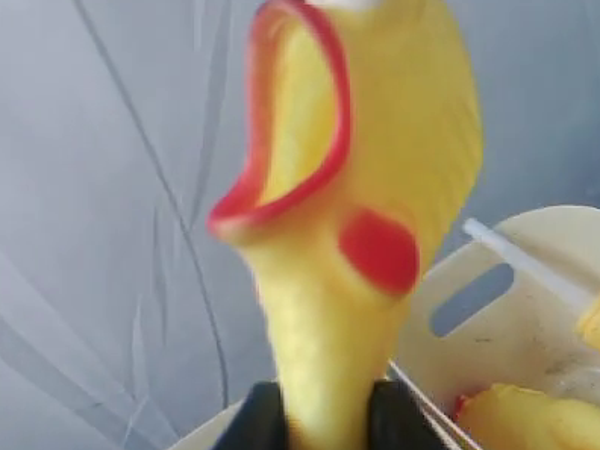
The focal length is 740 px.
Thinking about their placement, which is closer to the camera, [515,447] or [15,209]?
[515,447]

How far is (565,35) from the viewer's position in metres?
0.645

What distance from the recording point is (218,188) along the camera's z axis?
58.5 centimetres

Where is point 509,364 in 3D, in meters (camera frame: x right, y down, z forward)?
(0.156, 0.103, 0.548)

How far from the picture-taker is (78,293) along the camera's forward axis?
57.7 cm

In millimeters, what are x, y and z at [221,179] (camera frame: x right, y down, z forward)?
(-61, -35, 583)

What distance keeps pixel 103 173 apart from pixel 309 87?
0.453m

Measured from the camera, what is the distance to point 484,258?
20.18 inches

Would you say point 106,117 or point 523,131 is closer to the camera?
point 106,117

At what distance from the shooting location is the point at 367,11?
0.386 feet

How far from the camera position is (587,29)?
0.649 meters

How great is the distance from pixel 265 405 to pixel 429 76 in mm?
59

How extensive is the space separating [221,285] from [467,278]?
8.29 inches

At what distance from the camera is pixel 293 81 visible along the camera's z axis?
0.116 meters

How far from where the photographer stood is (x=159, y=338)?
24.32 inches

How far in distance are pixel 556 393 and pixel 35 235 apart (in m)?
0.403

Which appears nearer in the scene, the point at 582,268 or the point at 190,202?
the point at 582,268

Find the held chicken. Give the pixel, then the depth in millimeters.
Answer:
(371, 105), 114 millimeters
